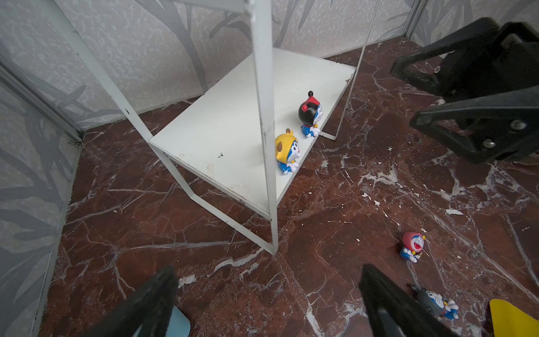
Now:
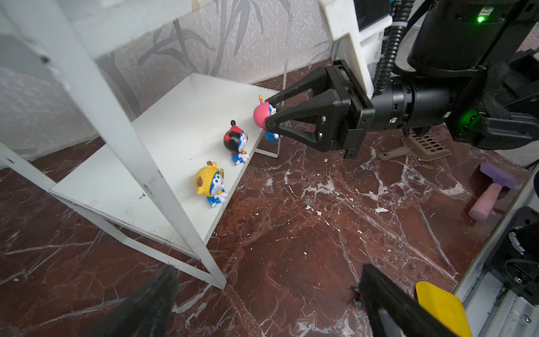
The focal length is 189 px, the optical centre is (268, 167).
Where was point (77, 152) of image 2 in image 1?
[155, 115]
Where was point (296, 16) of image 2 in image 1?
out of view
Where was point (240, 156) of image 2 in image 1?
[311, 129]
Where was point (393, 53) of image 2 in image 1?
moved
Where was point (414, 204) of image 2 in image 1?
[499, 213]
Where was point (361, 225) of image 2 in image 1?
[426, 224]
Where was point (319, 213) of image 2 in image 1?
[377, 203]
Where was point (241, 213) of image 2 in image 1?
[294, 190]
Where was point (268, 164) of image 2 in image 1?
[324, 146]
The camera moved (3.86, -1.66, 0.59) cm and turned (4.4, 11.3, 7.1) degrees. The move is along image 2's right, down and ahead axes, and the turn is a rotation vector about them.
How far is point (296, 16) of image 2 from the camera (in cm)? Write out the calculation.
In image 1: out of view, so can't triangulate
Depth by eye ≈ 67.0 cm
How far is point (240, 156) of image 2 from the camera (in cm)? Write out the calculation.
In image 1: (311, 129)
Lens distortion: small
Corrected for the turn = (311, 129) rotated by (-4.4, -11.3, -7.1) degrees = (269, 142)
Parallax in x = 269 - 240 = 29 px
Pixels from centre = 269 - 268 = 1 px
Depth = (focal length · move right - pixels from centre · move ahead) / parallax = (189 · 3.86 - 1 · 0.59) / 29 = (729.54 - 0.59) / 29 = 728.95 / 29 = 25.1 cm
